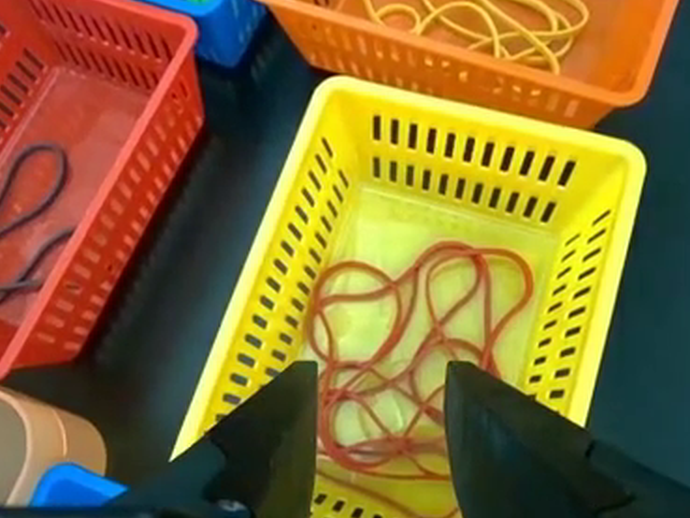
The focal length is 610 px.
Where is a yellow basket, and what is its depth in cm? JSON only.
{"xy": [578, 238], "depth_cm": 21.9}
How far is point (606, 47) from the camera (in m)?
0.26
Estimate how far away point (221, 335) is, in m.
0.20
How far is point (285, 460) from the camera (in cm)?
7.0
